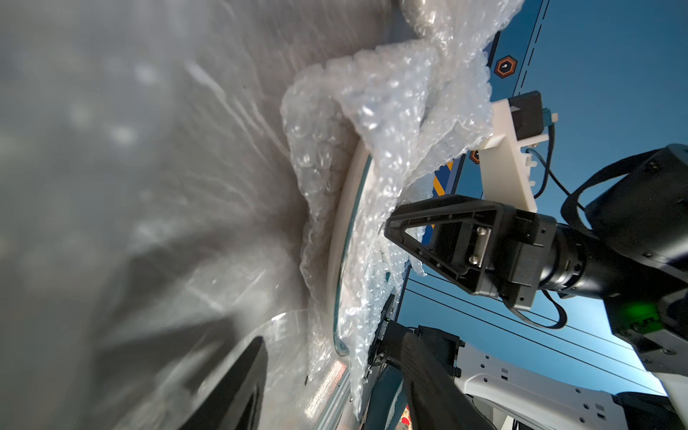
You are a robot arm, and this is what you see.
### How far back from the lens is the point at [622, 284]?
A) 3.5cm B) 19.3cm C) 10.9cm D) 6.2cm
B) 19.3cm

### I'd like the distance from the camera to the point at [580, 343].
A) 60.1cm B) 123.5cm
A) 60.1cm

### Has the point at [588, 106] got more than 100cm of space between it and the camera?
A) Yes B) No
B) No

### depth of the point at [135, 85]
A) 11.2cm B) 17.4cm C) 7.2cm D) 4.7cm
D) 4.7cm

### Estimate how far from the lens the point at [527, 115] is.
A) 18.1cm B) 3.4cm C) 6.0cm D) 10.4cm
A) 18.1cm

